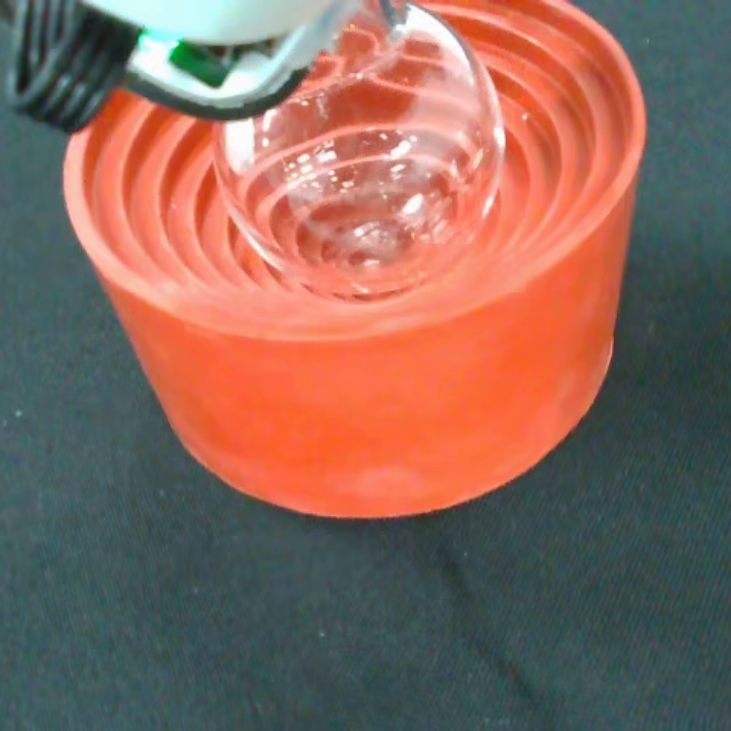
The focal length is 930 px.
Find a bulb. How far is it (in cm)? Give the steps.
Position in the image: (358, 186)
Edge pixels: (264, 258), (484, 67)
Apparent span = √((484 - 264)² + (258 - 67)²) = 291 px
Actual span ≈ 4.6 cm
Depth = focal length · actual span / apparent span = 930 · 4.6 / 291 = 14.7 cm
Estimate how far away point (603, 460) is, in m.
0.17
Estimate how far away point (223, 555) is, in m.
0.17
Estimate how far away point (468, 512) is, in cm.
16.5
